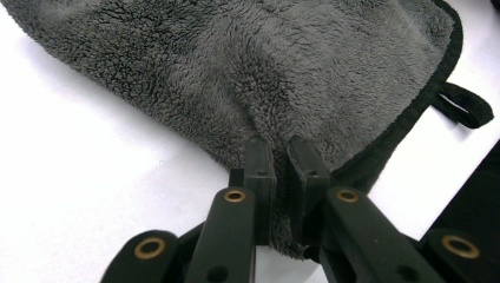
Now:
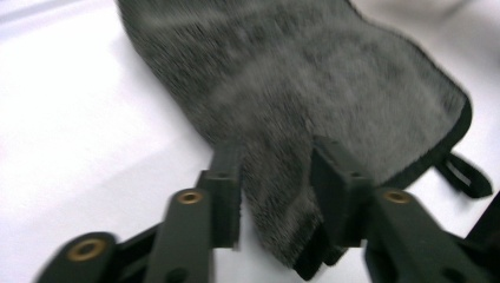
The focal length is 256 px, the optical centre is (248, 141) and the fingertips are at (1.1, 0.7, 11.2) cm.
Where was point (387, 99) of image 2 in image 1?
[366, 42]
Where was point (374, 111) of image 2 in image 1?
[354, 59]
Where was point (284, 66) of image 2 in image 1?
[243, 26]
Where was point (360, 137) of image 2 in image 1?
[342, 94]
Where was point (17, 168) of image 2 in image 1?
out of view
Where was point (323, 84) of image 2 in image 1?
[294, 37]
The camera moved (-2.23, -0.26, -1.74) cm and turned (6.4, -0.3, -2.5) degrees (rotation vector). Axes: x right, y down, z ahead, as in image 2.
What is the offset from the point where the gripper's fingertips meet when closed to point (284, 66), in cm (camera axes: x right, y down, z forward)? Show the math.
Same point in image 1: (243, 26)
Lens distortion: small
Without the rotation = (243, 26) rotated by (-6.4, 0.3, 2.5) degrees = (249, 59)
Parallax in x = 249 - 284 = -35 px
Pixels from centre = 249 - 248 = 1 px
Depth = (focal length * move right - pixels from centre * move ahead) / parallax = (256 * (-2.23) - 1 * (-1.74)) / (-35) = (-570.88 - (-1.74)) / (-35) = -569.14 / (-35) = 16.3 cm
Right of the camera = (x - centre x) * depth / focal length = (284 - 248) * 16.3 / 256 = 2.3 cm
Down from the camera = (y - centre y) * depth / focal length = (66 - 141) * 16.3 / 256 = -4.8 cm
Offset = (right, down, depth) - fingertips = (2.3, -4.8, 16.3) - (1.1, 0.7, 11.2) = (1.2, -5.5, 5.1) cm
Is that point where the fingertips would close? no
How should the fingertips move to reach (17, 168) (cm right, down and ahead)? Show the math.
Same point in image 1: out of view, so can't triangulate
Depth by eye ~ 12.3 cm
Right of the camera ~ -11.3 cm
Down from the camera ~ 1.3 cm
Offset = (right, down, depth) - fingertips = (-11.3, 1.3, 12.3) - (1.1, 0.7, 11.2) = (-12.4, 0.6, 1.1) cm
Is that point where the fingertips would close? no
